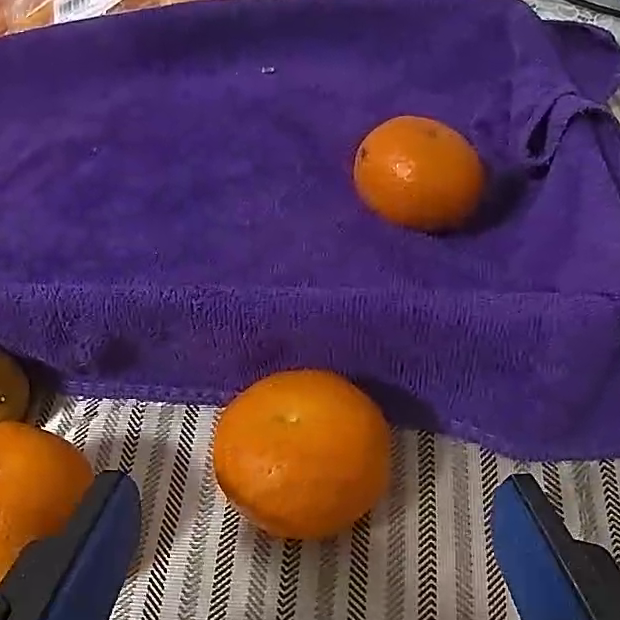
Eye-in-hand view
Q1. Looking at this image, is the large orange at <304, 453> too wide for a gripper whose fingers open to 20 mm? (yes/no)
A1. Yes

Q2. Depth check: is the purple towel at <200, 244> closer to or farther from the camera than the large orange at <304, 453> is? Answer closer or farther.
A2. Farther

Q3. Given that the large orange at <304, 453> won't move, must the purple towel at <200, 244> go left or right to reach it?
A3. Right

Q4. Assuming the large orange at <304, 453> stays put, should the purple towel at <200, 244> be carried down or up in the picture to reach it?
A4. Down

